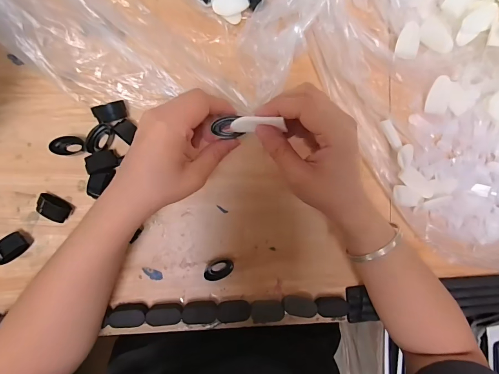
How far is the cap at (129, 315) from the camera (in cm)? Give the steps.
Edge pixels: (107, 317), (145, 317)
Actual size: about 4.1 cm
Size in pixels = 145 - 107 = 38 px
Focal length: about 310 px
Distance from the camera = focal length * actual size / size in pixels = 310 * 4.1 / 38 = 33.4 cm
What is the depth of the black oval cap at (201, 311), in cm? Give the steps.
Edge pixels: (182, 312), (216, 312)
Actual size: about 3.8 cm
Size in pixels = 216 - 182 = 34 px
Distance from the camera = focal length * actual size / size in pixels = 310 * 3.8 / 34 = 34.6 cm
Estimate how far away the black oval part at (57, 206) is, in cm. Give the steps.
Edge pixels: (38, 196), (71, 214)
Actual size: about 3.9 cm
Size in pixels = sqrt((71 - 38)^2 + (214 - 196)^2) = 38 px
Distance from the camera = focal length * actual size / size in pixels = 310 * 3.9 / 38 = 31.8 cm
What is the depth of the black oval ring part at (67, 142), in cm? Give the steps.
Edge pixels: (48, 145), (84, 145)
Actual size: about 3.8 cm
Size in pixels = 84 - 48 = 36 px
Distance from the camera = focal length * actual size / size in pixels = 310 * 3.8 / 36 = 32.7 cm
